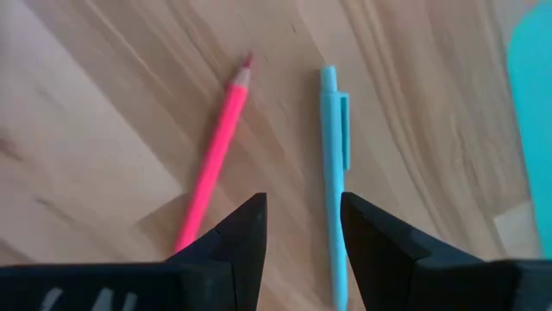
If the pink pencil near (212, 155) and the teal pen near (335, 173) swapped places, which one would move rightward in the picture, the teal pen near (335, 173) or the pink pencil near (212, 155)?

The pink pencil.

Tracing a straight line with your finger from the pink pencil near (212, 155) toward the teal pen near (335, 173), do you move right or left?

Right.

